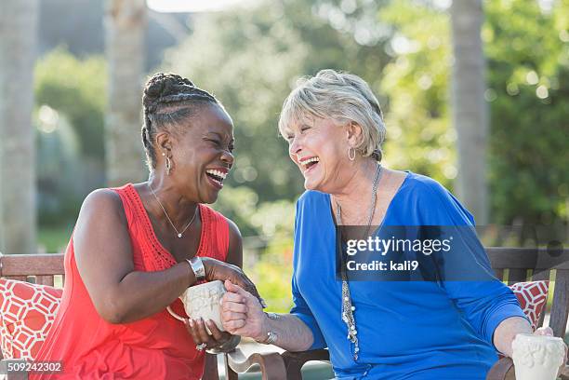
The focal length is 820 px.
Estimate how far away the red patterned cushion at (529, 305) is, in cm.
327.1
